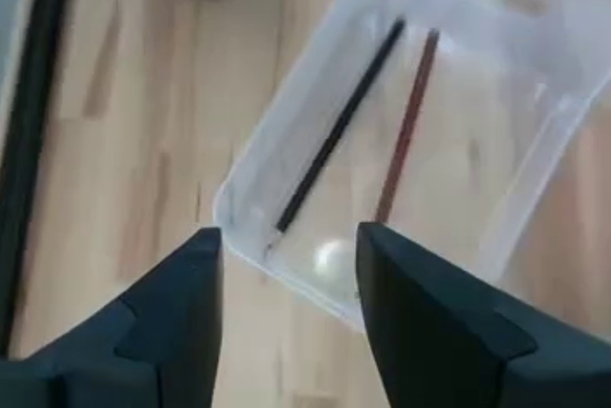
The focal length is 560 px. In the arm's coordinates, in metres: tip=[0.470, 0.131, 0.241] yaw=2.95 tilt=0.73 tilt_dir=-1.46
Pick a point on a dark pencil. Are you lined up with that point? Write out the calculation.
Dark pencil: at (308, 181)
Spot straight below the gripper: (357, 316)
Offset right in the picture ~ -0.024 m
Offset up in the picture ~ 0.082 m
Picture right, in the arm's axes = (cos(yaw), sin(yaw)) = (cos(2.95), sin(2.95)) = (-0.982, 0.190)
Picture up, in the arm's axes = (-sin(yaw), cos(yaw)) = (-0.190, -0.982)
Move = offset right * picture right + offset up * picture up = -0.024 * (-0.982, 0.190) + 0.082 * (-0.190, -0.982) = (0.008, -0.085) m
Target = tip + move = (0.470, 0.131) + (0.008, -0.085) = (0.478, 0.046) m
Length of the move = sqrt(0.008**2 + (-0.085)**2) = 0.085 m
Lined up (within 0.02 m)? 0.085 >= 0.02, so no
